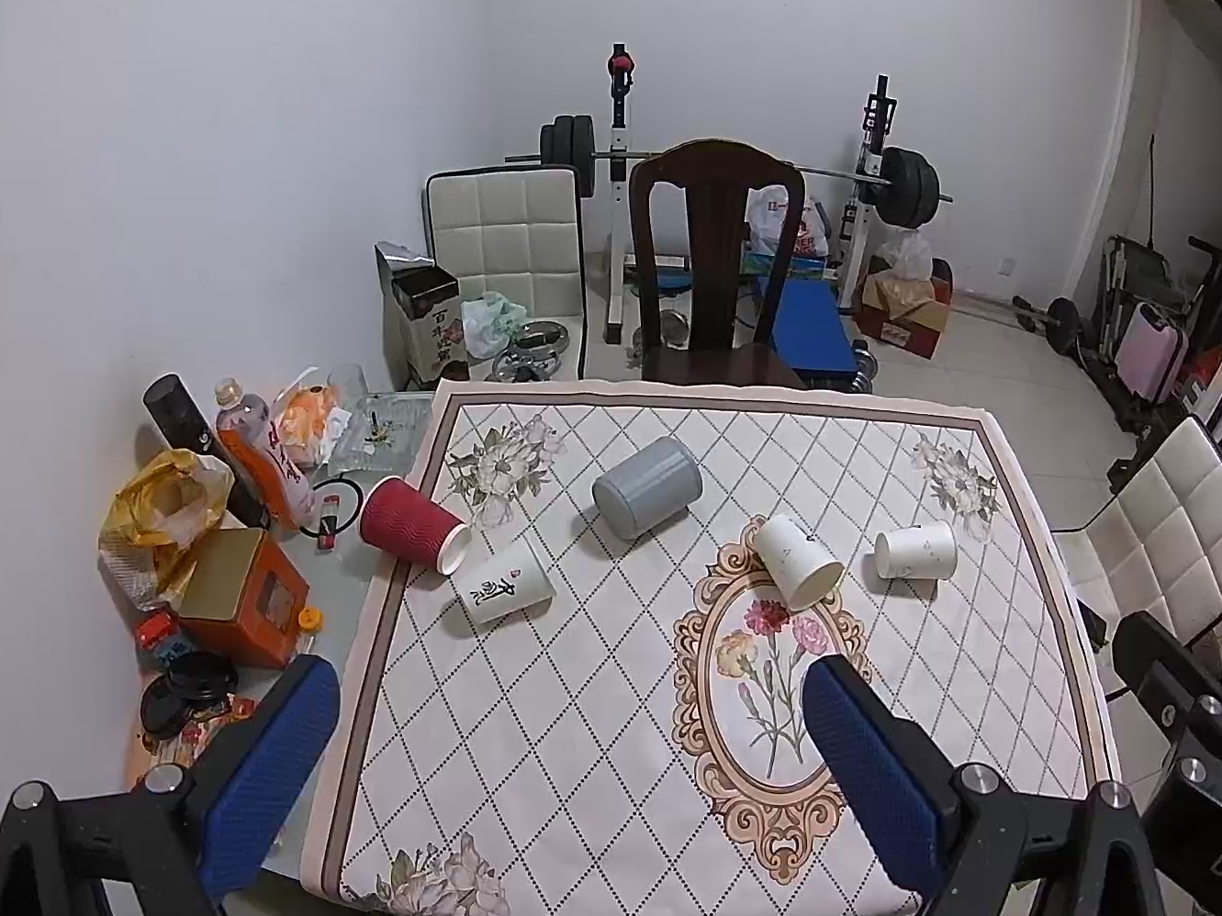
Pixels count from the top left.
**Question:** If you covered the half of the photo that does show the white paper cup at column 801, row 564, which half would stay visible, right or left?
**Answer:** Left.

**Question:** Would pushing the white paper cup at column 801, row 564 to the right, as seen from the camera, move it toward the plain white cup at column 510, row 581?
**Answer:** No.

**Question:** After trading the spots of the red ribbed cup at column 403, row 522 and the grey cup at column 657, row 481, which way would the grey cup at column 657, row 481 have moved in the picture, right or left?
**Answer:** Left.

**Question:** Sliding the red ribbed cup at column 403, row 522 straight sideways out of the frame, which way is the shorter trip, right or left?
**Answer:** Left.

